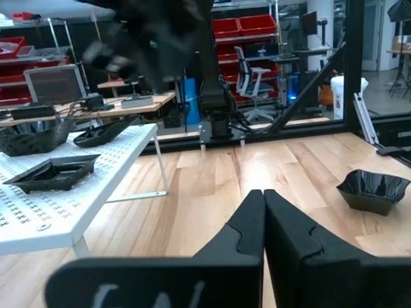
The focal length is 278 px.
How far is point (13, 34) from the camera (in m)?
3.699
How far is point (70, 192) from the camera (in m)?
0.250
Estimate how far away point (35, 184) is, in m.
0.253
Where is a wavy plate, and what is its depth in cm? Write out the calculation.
Location: (373, 188)
Opposite edges: (368, 211), (376, 173)
Apparent size = √((376 − 368)² + (211 − 173)²) = 39 px
Actual size ≈ 6.0 cm
Distance = focal length × actual size / apparent size = 278 × 6.0 / 39 = 42.8 cm
